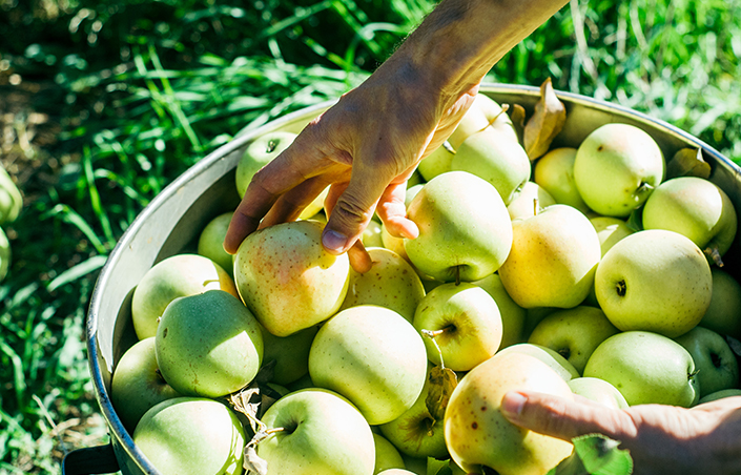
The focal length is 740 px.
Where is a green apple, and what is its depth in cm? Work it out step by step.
Pixel: (370, 360)
Edges: (323, 325), (416, 396)
Span in pixels = √((416 − 323)² + (396 − 325)²) = 117 px
Actual span ≈ 6.9 cm
Distance from the camera = focal length × actual span / span in pixels = 740 × 6.9 / 117 = 43.6 cm
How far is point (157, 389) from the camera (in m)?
0.447
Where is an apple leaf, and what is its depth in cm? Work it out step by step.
Pixel: (544, 122)
Edges: (532, 160), (550, 78)
Span in pixels = √((550 − 532)² + (160 − 78)²) = 84 px
Actual span ≈ 6.6 cm
Distance from the camera = focal length × actual span / span in pixels = 740 × 6.6 / 84 = 58.1 cm
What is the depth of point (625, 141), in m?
0.545
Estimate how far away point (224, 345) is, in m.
0.429
